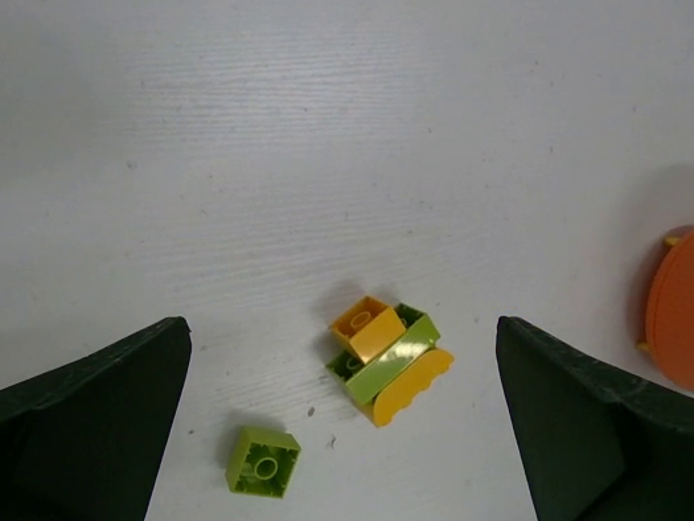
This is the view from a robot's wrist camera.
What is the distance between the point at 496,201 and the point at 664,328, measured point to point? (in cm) Approximately 17.4 centimetres.
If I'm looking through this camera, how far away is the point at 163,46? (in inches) Approximately 10.1 inches.
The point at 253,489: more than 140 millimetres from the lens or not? Yes.
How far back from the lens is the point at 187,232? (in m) Approximately 0.272 metres.
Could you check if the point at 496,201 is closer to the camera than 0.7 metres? Yes.
